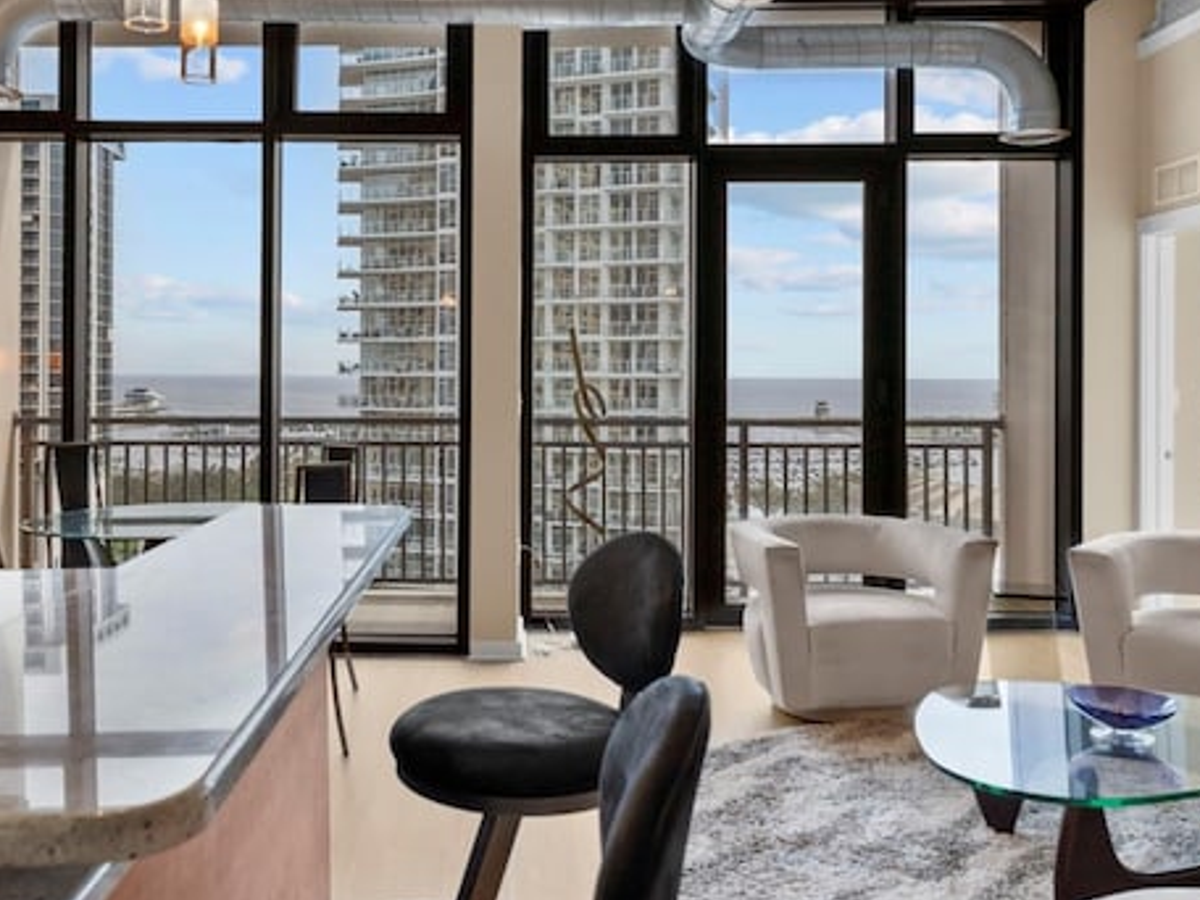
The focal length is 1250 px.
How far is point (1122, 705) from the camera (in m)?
3.225
